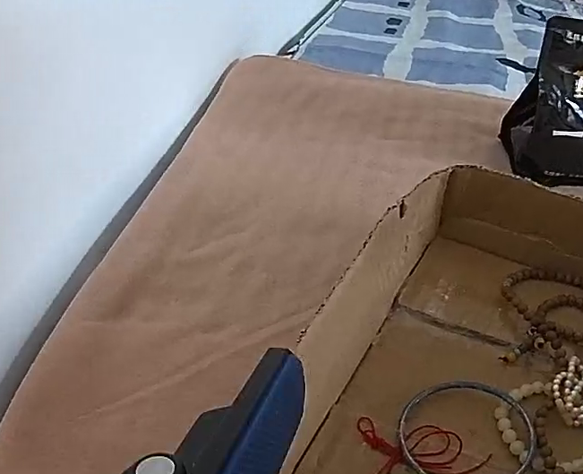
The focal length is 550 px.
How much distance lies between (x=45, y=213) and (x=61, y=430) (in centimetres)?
14.0

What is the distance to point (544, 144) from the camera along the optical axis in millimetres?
425

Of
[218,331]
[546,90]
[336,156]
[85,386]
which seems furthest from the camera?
[336,156]

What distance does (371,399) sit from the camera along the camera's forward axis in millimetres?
288

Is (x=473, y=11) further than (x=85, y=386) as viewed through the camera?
Yes

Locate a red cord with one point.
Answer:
(424,451)

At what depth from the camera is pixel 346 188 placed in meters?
0.44

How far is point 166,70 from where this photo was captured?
0.46 m

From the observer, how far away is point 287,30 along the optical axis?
0.74m

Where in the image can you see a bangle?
(466,437)

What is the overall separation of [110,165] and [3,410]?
0.644 ft

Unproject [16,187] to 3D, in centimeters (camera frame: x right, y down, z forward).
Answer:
(-17.4, -2.7, 31.1)

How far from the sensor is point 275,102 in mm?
537

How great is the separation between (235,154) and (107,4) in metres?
0.17

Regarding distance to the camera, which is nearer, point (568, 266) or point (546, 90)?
point (568, 266)

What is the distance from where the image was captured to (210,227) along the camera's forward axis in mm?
406

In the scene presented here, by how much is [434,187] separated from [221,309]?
15.8cm

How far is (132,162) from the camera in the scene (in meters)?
0.44

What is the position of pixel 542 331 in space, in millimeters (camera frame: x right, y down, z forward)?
(146, 58, 299)
